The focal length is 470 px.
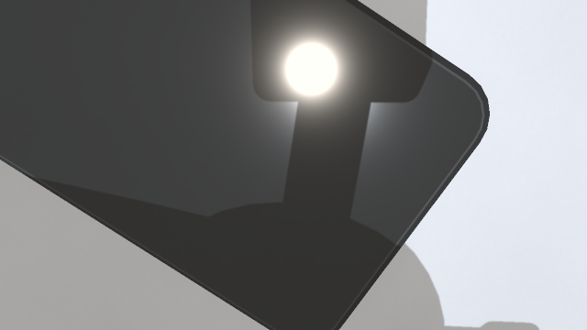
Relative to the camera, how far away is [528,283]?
11.0cm

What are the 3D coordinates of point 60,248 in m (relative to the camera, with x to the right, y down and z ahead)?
(-0.058, 0.021, 0.118)

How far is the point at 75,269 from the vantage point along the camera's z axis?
11.9 centimetres

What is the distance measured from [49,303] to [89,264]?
0.02 metres

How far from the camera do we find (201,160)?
0.10 m

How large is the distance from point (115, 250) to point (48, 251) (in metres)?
0.02

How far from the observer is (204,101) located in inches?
3.91

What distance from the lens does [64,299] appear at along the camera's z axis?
0.12 meters

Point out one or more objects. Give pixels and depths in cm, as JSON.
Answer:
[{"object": "phone", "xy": [239, 137], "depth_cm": 10.0}]

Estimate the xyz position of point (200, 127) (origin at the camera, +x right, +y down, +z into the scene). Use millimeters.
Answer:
(-20, -8, 101)

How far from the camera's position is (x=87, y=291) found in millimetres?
120

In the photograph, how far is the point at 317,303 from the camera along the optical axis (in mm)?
106

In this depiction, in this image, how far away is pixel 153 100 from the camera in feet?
0.33
